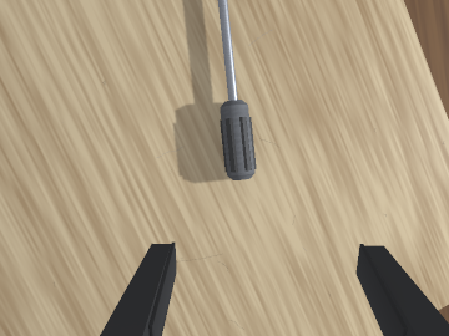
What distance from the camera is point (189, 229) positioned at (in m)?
0.25

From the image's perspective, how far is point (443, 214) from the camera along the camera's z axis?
0.28m

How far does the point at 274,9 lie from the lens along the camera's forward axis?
0.25 metres

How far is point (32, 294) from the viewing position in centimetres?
23.9

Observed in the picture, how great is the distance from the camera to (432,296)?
277 mm

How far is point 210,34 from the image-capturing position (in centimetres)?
24.9
